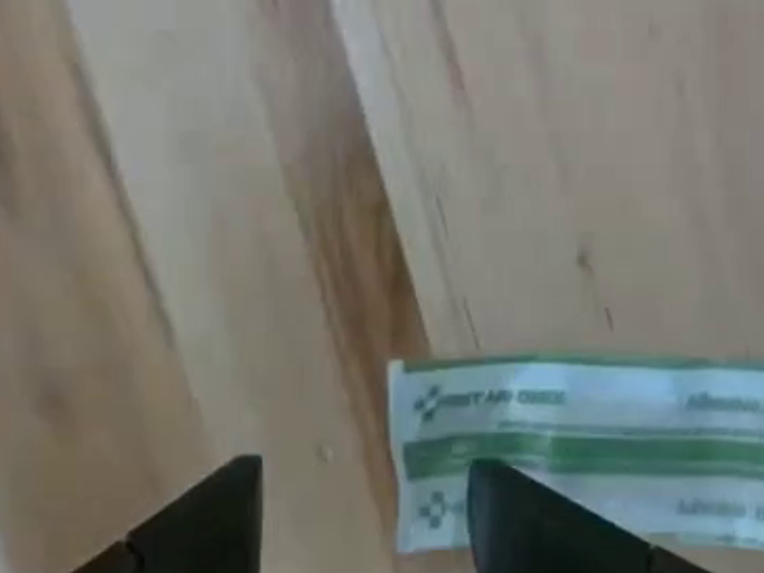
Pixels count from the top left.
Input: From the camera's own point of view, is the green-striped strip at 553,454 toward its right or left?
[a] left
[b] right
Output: b
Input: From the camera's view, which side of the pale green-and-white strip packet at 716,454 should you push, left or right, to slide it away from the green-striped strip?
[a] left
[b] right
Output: a
